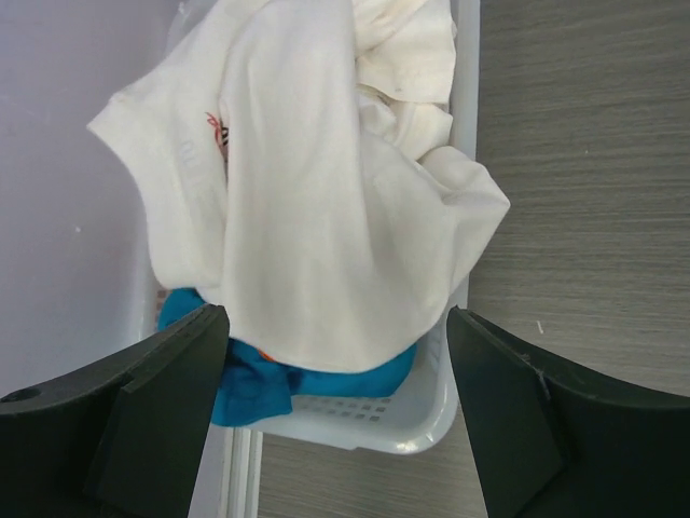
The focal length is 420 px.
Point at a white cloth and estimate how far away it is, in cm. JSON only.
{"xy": [348, 242], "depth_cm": 21.6}
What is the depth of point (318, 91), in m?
0.227
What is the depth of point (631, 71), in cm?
33.4
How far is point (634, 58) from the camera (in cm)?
33.5
